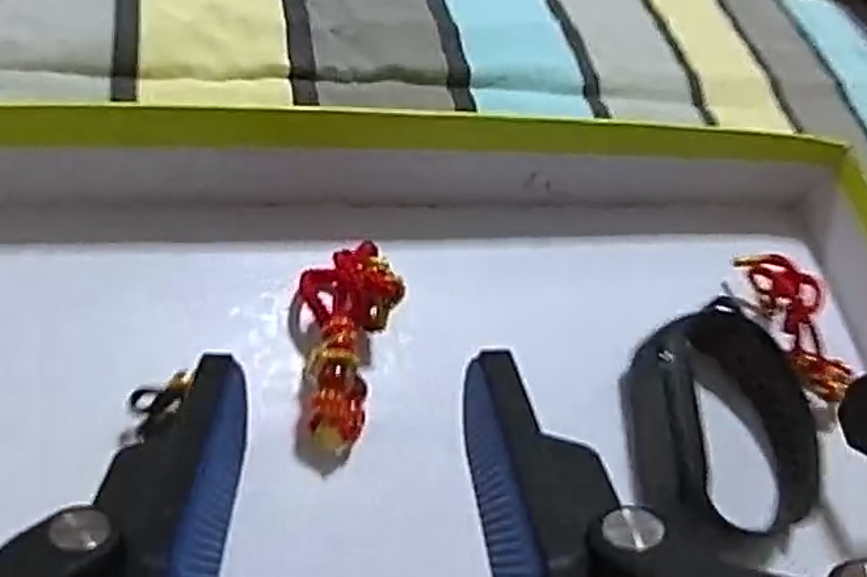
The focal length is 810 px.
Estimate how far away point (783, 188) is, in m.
0.24
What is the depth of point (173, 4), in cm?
23.6
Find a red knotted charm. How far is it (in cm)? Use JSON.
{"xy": [350, 299], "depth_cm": 17.2}
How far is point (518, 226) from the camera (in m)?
0.22
